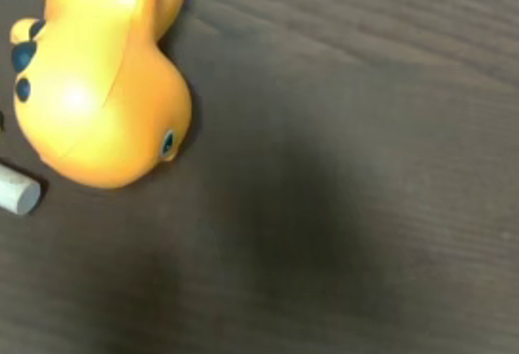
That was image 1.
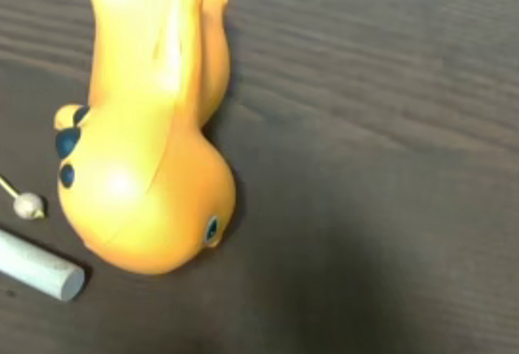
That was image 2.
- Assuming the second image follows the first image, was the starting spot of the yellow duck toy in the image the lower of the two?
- No.
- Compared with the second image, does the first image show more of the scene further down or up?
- Down.
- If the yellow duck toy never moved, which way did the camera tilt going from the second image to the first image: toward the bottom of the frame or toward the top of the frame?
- Toward the bottom of the frame.
